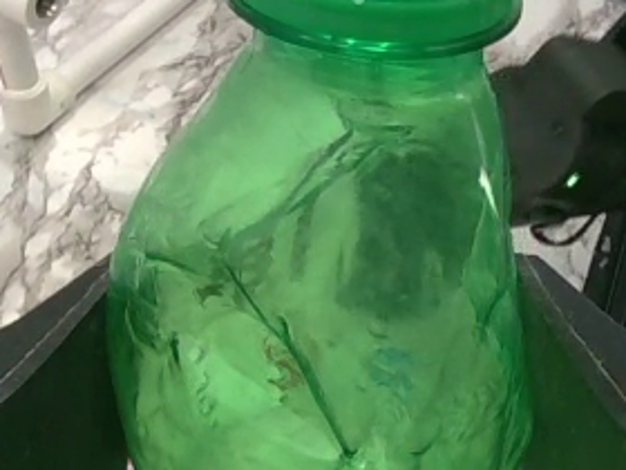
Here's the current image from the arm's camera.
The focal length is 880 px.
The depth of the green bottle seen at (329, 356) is 11.0 cm.
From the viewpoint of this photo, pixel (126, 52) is 68.9 cm away.
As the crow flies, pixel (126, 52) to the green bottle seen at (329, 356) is 61.9 cm.
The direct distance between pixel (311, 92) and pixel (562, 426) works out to 4.9 cm.
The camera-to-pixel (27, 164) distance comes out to 63.2 cm.
